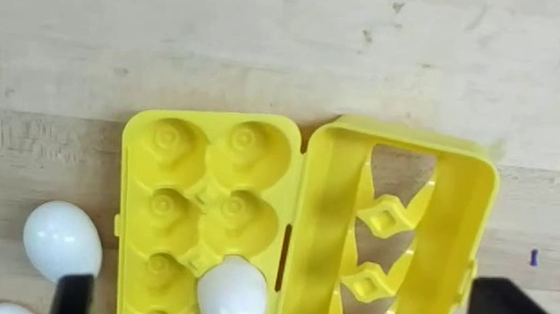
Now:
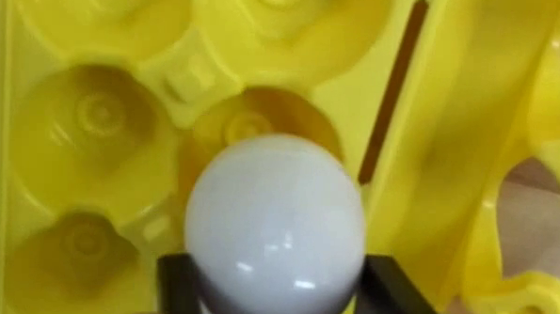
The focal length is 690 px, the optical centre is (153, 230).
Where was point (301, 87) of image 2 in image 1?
[242, 259]
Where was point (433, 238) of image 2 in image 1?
[317, 301]
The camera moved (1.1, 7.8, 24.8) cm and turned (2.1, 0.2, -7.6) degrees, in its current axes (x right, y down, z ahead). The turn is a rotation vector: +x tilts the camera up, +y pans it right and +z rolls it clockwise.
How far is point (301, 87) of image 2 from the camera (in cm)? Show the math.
Match in image 1: (242, 259)
Lens distortion: small
Without the rotation = (242, 259) rotated by (-2.1, -0.2, 7.6) degrees = (233, 296)
Shift in y = 296 - 87 = 209 px
Pixels from centre = 296 - 230 = 66 px
Depth = (focal length * move down - pixels from centre * move ahead) / shift = (690 * 7.8 - 66 * 24.8) / 209 = (5382 - 1636.8) / 209 = 3745.2 / 209 = 17.9 cm
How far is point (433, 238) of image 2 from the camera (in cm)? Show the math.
Match in image 1: (317, 301)
Lens distortion: small
Without the rotation = (317, 301) rotated by (-2.1, -0.2, 7.6) degrees = (303, 348)
Shift in x = 303 - 433 = -130 px
Pixels from centre = 303 - 153 = 150 px
Depth = (focal length * move right - pixels from centre * move ahead) / shift = (690 * 1.1 - 150 * 24.8) / (-130) = (759 - 3720) / (-130) = -2961 / (-130) = 22.8 cm
